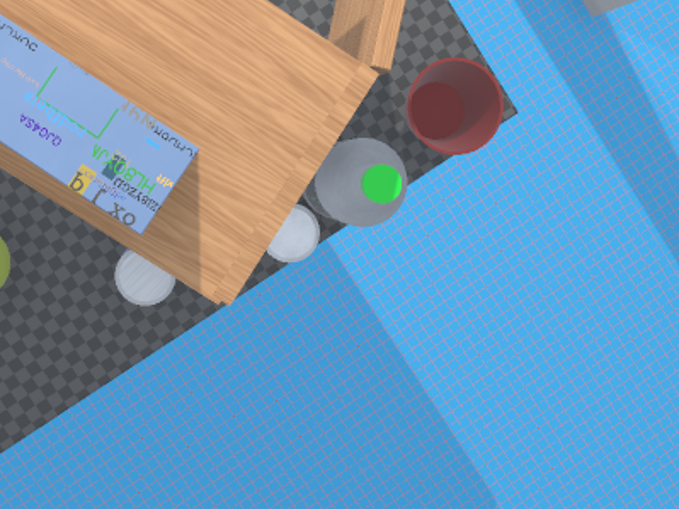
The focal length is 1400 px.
Operator: How far back from the lens is the box located at (x=45, y=108)?
Robot: 0.85 m
Operator: How far back from the lens is the cup located at (x=455, y=106)?
Robot: 1.38 m
Operator: How far back from the lens is the can located at (x=142, y=280)?
Robot: 1.23 m
Operator: How far back from the lens is the point at (x=341, y=167)?
Robot: 1.16 m
Operator: How far back from the lens is the point at (x=621, y=312)?
Robot: 2.14 m
Operator: How far back from the lens is the bottle located at (x=358, y=183)?
Robot: 1.11 m
Operator: Checking: how far is the point at (x=438, y=303) from my camera right now?
Robot: 2.11 m
Operator: Say the depth of the point at (x=445, y=104).
Robot: 1.38 m
